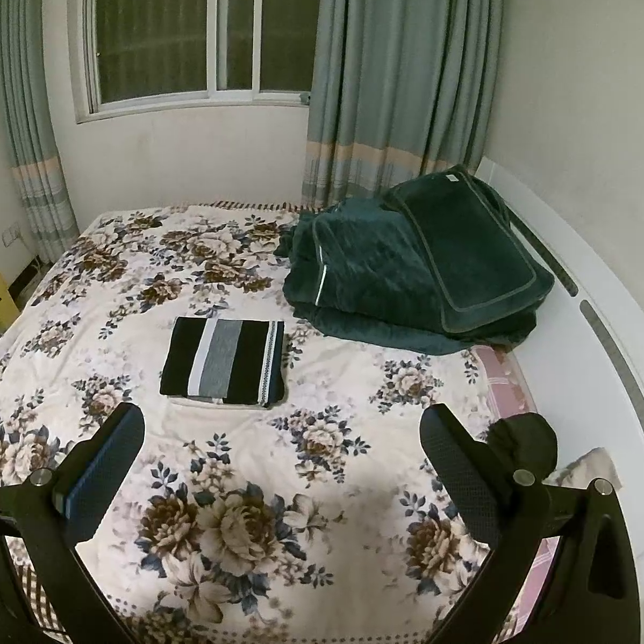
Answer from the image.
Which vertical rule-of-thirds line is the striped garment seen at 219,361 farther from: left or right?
right

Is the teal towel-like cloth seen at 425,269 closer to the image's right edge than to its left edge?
yes

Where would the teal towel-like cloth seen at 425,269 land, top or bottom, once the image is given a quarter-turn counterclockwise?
top

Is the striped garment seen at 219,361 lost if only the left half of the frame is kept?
no

